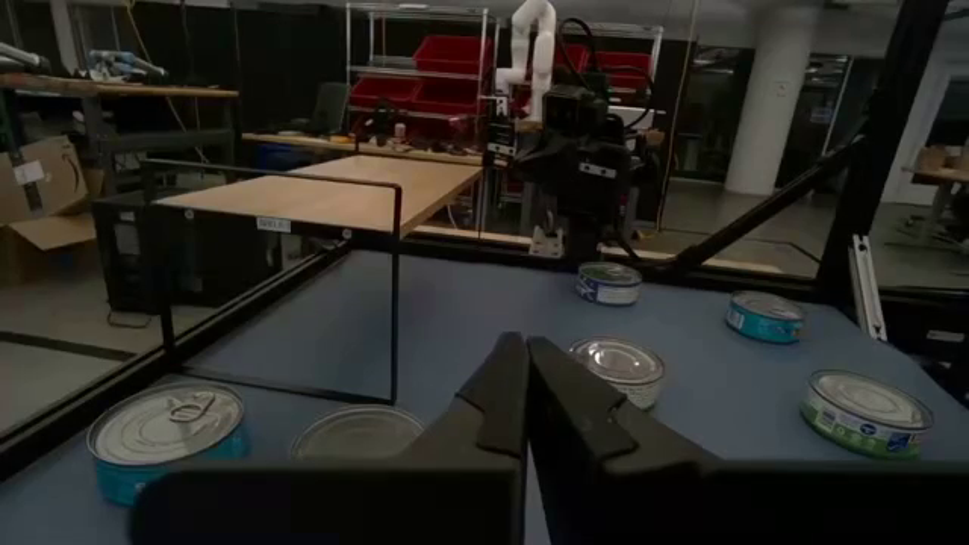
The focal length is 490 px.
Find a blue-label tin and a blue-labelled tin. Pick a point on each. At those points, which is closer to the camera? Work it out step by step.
Blue-label tin: at (607, 282), depth ≈ 63.6 cm
Blue-labelled tin: at (173, 424), depth ≈ 30.9 cm
Depths: 30.9 < 63.6
Closer to the camera: blue-labelled tin
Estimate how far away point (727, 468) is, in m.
0.037
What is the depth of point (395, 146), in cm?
297.9
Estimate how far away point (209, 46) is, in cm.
384.3
